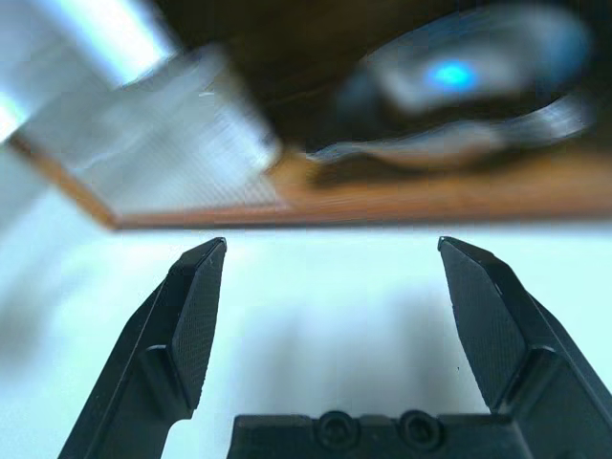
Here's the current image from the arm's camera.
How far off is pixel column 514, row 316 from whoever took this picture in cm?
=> 7.1 centimeters
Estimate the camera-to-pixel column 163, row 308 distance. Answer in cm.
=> 7.4 centimeters
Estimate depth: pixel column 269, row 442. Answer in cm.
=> 6.1 centimeters
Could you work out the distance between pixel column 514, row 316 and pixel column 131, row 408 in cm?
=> 7.1 centimeters
